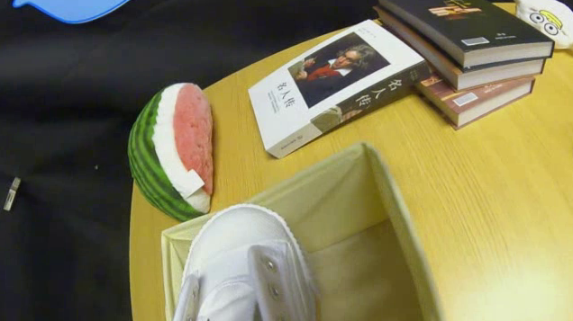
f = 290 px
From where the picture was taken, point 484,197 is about 29.4 centimeters away.
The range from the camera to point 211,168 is 47.5 centimeters.
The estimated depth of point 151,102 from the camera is 47.4 centimeters.
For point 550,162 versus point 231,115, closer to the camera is point 550,162.
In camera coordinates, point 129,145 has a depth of 46.3 centimeters.
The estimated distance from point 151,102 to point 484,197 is 52.6 centimeters.
